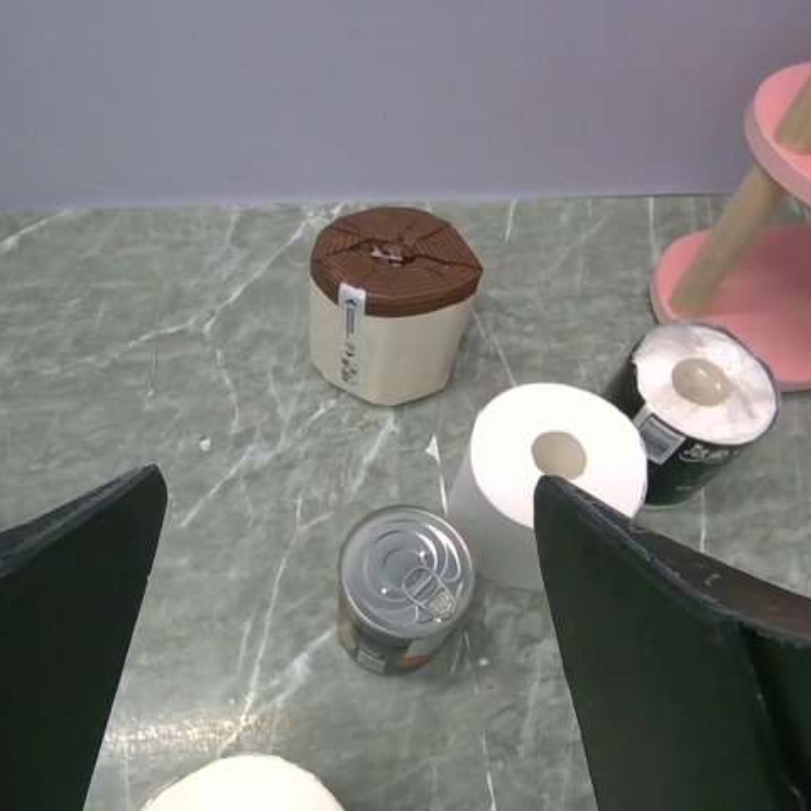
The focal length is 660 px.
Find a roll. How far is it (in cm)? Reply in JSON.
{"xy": [700, 397], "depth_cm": 43.5}
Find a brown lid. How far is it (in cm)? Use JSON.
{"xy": [406, 257], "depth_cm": 47.2}
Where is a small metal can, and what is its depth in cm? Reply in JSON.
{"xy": [406, 578], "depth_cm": 35.6}
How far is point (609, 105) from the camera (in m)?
0.608
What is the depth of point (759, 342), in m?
0.562
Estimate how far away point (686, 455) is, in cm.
43.0
